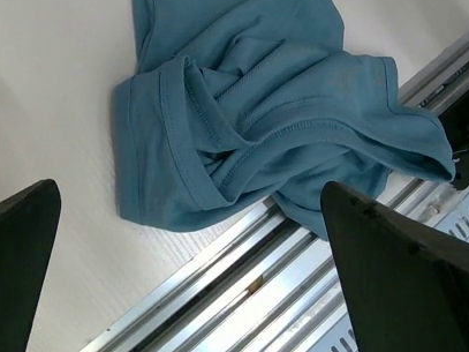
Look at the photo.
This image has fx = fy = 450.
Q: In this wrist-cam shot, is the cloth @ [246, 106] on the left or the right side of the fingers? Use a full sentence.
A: To grasp the cloth @ [246, 106], the jaws have to slide right.
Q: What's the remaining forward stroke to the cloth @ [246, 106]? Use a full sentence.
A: Along the tool axis, the cloth @ [246, 106] sits beyond the tool tip by 178 mm.
